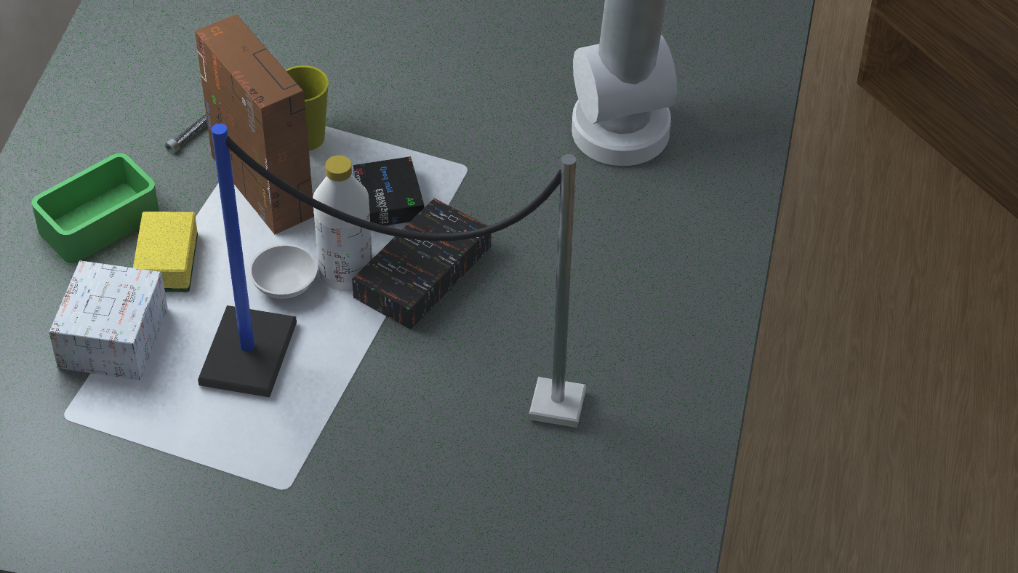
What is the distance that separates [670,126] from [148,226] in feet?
2.209

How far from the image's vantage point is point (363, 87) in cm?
273.8

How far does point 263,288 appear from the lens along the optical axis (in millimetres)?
2486

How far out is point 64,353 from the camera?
238.7cm

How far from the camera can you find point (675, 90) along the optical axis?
2.589m

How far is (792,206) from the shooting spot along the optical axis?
3.770 metres

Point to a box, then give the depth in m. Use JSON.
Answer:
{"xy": [419, 265], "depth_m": 2.476}

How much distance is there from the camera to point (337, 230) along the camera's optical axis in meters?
2.417

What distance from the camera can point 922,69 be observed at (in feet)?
13.124

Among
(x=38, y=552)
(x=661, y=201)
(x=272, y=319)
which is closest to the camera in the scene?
(x=38, y=552)

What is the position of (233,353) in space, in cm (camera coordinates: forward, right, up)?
(241.1, -32.1, -7.8)

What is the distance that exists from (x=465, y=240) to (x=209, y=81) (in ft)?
1.212

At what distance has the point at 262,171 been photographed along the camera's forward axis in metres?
2.185

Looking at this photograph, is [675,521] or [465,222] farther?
[465,222]

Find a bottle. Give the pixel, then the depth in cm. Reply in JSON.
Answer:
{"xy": [338, 235], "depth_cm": 242.5}

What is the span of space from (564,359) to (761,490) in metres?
1.117

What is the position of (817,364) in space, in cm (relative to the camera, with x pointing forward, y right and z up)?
(352.1, 52.6, -13.3)

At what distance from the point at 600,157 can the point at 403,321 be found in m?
0.367

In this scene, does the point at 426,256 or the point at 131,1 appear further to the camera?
the point at 131,1
